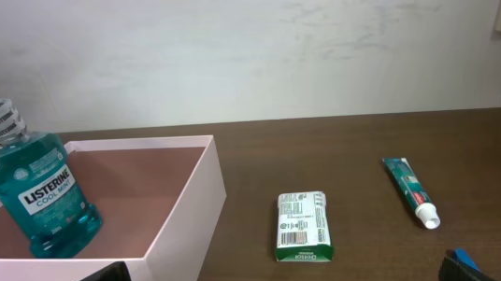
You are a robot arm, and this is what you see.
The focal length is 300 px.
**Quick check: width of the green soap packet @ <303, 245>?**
5.1 centimetres

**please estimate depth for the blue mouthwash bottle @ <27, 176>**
29.0 centimetres

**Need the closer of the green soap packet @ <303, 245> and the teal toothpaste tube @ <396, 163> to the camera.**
the green soap packet

